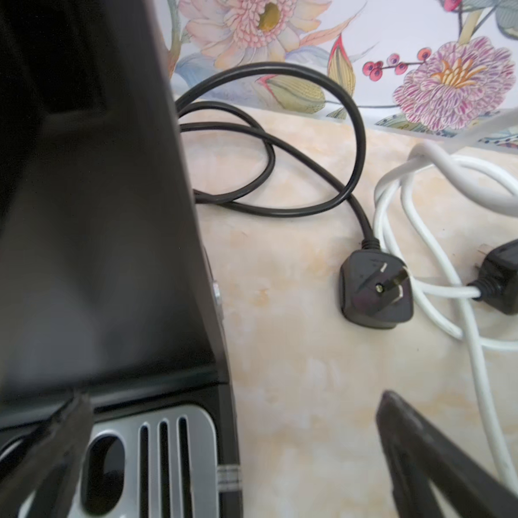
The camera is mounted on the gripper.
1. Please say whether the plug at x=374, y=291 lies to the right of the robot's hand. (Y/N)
Y
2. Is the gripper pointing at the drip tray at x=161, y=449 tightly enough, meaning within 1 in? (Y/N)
N
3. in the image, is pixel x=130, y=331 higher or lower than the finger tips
In the image, pixel x=130, y=331 appears higher than the finger tips.
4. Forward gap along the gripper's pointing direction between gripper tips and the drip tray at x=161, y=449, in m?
The drip tray at x=161, y=449 is 0.018 m ahead.
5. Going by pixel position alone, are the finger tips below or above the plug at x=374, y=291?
The finger tips appear below the plug at x=374, y=291 in the picture.
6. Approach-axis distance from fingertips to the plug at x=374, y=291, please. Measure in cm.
Something like 8.8 cm.
